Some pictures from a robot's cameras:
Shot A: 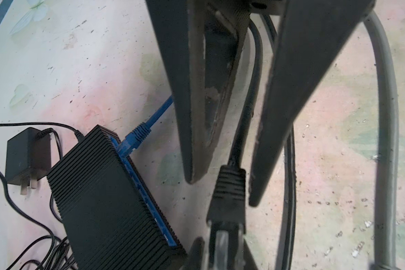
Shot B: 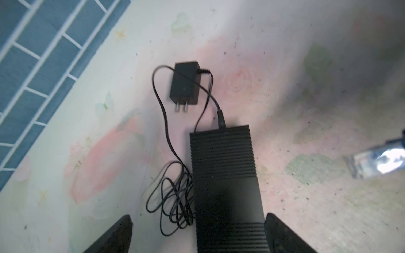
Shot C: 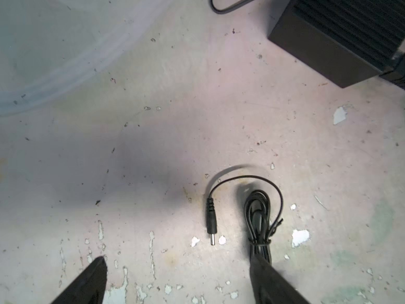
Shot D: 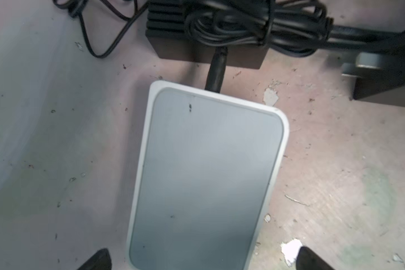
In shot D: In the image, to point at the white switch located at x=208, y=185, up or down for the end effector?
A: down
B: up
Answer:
B: up
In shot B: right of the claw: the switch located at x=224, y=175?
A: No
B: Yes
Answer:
B: Yes
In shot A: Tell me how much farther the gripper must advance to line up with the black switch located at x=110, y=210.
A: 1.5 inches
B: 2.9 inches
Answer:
B: 2.9 inches
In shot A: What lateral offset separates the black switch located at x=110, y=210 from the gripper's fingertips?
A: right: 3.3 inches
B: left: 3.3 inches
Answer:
B: left: 3.3 inches
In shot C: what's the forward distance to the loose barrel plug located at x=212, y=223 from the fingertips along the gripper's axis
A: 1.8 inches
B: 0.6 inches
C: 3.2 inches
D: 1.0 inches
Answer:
A: 1.8 inches
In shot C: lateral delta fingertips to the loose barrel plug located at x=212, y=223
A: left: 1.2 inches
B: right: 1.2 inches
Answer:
B: right: 1.2 inches
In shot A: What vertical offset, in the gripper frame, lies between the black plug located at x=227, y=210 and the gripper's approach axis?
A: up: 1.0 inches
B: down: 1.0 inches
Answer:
A: up: 1.0 inches
